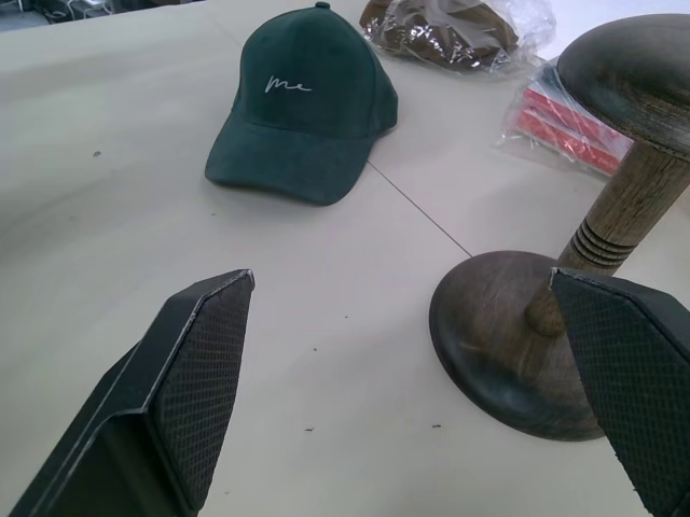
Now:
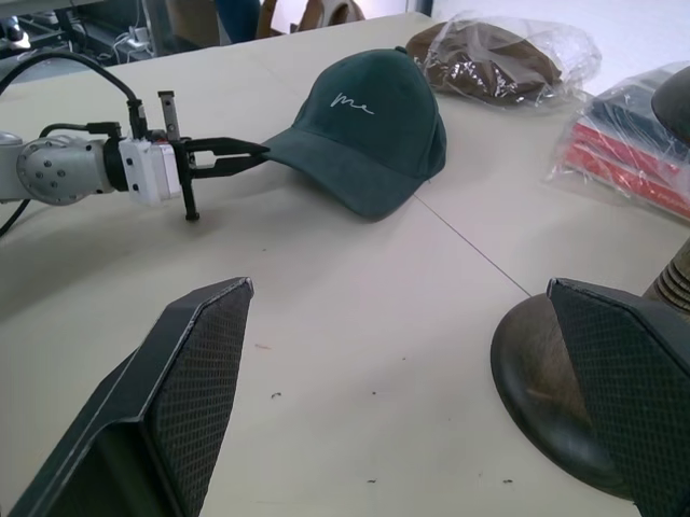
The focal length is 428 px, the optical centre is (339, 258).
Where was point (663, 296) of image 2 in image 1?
[575, 252]
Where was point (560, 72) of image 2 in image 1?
[516, 37]
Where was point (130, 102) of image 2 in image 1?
moved
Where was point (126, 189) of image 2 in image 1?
moved
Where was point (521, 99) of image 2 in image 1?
[476, 64]
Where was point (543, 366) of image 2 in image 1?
[476, 321]
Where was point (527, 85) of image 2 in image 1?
[483, 50]
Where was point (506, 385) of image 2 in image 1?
[440, 339]
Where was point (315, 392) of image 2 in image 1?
[259, 350]
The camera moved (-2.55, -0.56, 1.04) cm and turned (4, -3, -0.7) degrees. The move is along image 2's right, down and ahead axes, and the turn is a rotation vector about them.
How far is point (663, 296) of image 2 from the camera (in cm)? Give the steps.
In image 1: (575, 252)
Lens distortion: small
With the camera's turn undone = (575, 252) rotated by (-4, 3, 0.7) degrees = (605, 285)
Parallax in x = 605 − 663 = -58 px
Pixels from centre = 605 − 339 = 266 px
Depth = (focal length × move right − pixels from centre × move ahead) ÷ parallax = (428 × (-2.55) − 266 × 1.04) ÷ (-58) = (-1091.4 − 276.64) ÷ (-58) = -1368.04 ÷ (-58) = 23.6 cm
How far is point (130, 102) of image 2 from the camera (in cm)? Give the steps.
In image 1: it moved, so can't triangulate
Depth by eye ≈ 33.4 cm
